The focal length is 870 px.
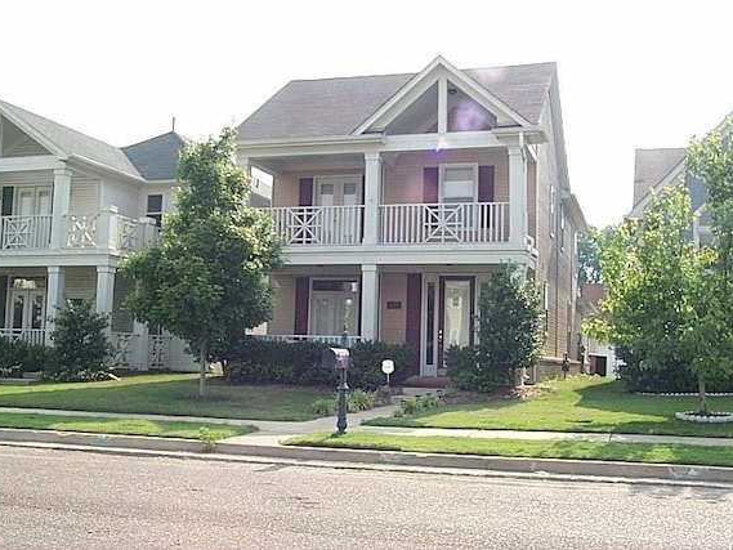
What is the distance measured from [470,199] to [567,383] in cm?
646

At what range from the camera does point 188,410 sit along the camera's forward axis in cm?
1611

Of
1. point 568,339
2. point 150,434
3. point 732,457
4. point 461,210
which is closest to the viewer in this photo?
point 732,457

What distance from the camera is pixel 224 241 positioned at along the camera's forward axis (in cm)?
1750

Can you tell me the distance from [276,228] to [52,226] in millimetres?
7147

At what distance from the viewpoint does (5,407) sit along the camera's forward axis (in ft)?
55.2

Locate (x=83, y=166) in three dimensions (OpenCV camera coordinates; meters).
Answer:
(-8.62, -3.29, 26.62)

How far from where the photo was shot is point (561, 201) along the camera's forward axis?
30670 millimetres

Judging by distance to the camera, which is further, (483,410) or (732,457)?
(483,410)

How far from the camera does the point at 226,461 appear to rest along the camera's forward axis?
1151cm

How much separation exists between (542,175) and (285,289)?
8.11m

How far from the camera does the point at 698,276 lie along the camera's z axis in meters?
14.3

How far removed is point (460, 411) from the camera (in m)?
16.4

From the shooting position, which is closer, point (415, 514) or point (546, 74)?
point (415, 514)

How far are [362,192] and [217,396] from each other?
831 centimetres

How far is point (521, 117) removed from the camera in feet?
67.5

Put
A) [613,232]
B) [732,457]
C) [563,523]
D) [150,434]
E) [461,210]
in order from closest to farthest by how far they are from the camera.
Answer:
[563,523], [732,457], [150,434], [613,232], [461,210]

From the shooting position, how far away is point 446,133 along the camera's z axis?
21435 millimetres

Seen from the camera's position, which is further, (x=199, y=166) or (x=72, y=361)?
(x=72, y=361)

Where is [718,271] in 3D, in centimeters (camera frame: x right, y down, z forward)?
(586, -6, 1449)

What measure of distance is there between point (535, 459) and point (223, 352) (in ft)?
39.4

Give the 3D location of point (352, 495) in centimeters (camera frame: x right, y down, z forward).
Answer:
(-14, 222, 879)

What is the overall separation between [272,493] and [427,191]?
51.8 feet
